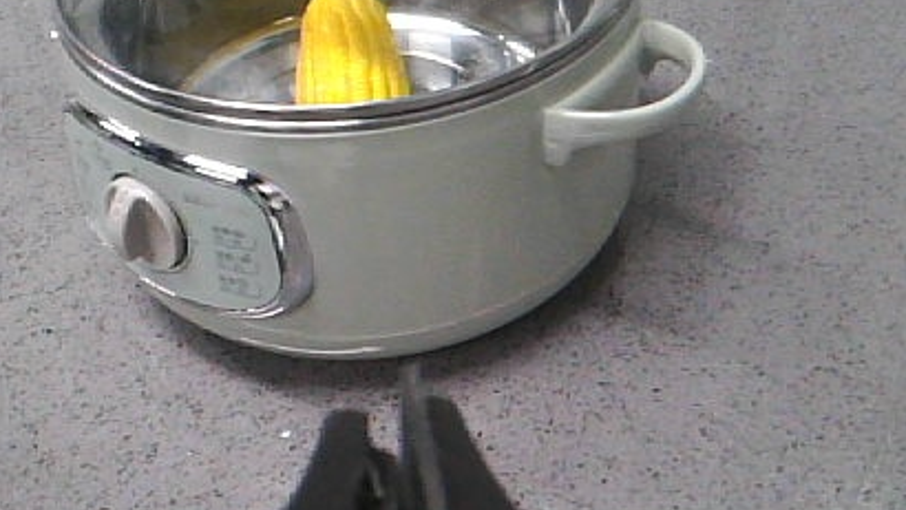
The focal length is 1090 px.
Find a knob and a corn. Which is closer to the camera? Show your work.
Knob: pixel (142, 224), depth ≈ 40.4 cm
Corn: pixel (348, 62), depth ≈ 45.9 cm
Compare the depths: 40.4 < 45.9
Closer to the camera: knob
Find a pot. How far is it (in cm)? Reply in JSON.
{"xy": [363, 228], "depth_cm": 38.3}
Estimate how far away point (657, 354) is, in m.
0.449
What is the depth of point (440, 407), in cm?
10.9
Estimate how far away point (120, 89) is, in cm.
39.1
